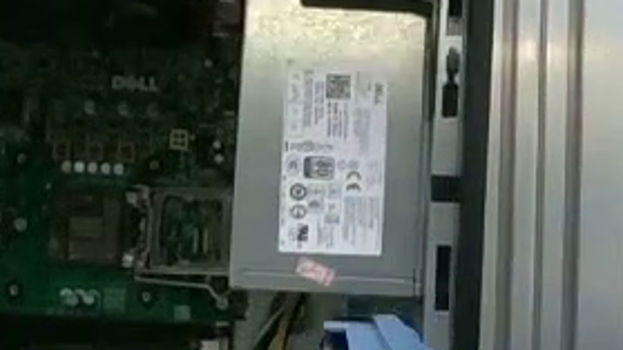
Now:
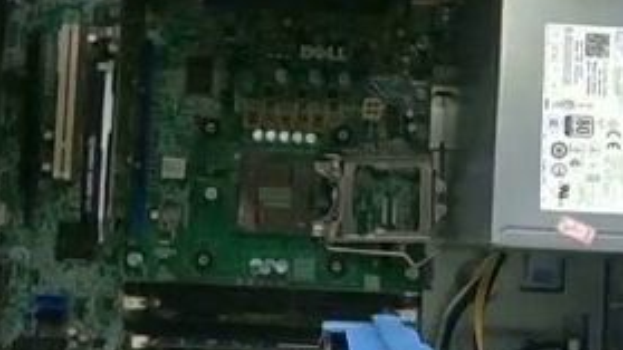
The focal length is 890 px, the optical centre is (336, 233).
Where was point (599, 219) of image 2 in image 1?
[338, 261]
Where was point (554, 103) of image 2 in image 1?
[294, 145]
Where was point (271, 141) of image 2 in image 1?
[80, 172]
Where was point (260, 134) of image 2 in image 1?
[68, 166]
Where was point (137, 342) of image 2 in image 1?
out of view
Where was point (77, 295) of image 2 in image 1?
out of view
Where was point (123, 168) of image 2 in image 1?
out of view
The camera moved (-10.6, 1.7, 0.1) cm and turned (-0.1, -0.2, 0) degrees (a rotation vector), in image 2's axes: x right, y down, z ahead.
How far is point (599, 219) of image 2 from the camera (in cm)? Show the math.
Match in image 1: (338, 261)
Lens distortion: small
With the camera's turn undone = (338, 261) rotated by (0.1, 0.2, 0) degrees = (341, 259)
Shift in x = 341 - 599 = -258 px
Pixels from centre = 341 - 336 = 5 px
Depth = (focal length · move right - pixels from centre · move ahead) / shift = (890 · (-10.6) - 5 · 0.1) / (-258) = (-9434 - 0.5) / (-258) = -9434.5 / (-258) = 36.6 cm
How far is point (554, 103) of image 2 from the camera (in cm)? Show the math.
Match in image 1: (294, 145)
Lens distortion: small
With the camera's turn undone = (294, 145) rotated by (0.1, 0.2, 0) degrees = (297, 143)
Shift in x = 297 - 554 = -257 px
Pixels from centre = 297 - 336 = -39 px
Depth = (focal length · move right - pixels from centre · move ahead) / shift = (890 · (-10.6) - (-39) · 0.1) / (-257) = (-9434 - (-3.9)) / (-257) = -9430.1 / (-257) = 36.7 cm
